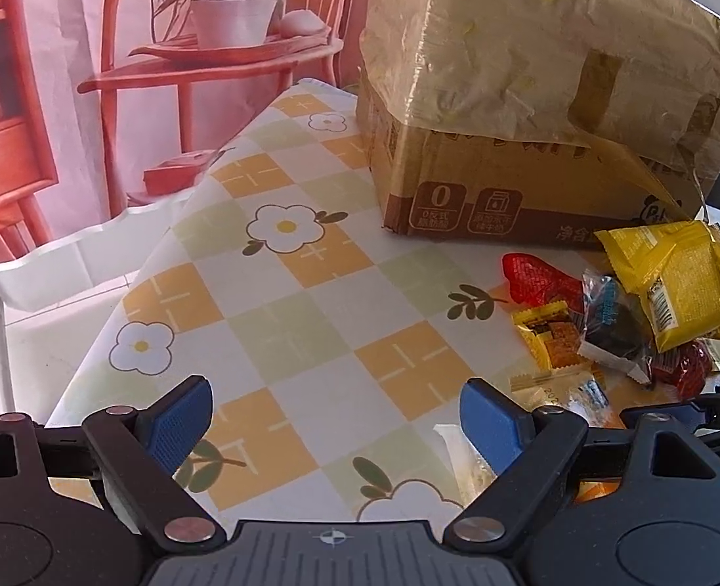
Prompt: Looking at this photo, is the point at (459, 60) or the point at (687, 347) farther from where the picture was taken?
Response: point at (687, 347)

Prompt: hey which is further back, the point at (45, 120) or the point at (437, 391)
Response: point at (45, 120)

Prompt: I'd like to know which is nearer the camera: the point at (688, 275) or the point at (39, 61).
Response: point at (688, 275)

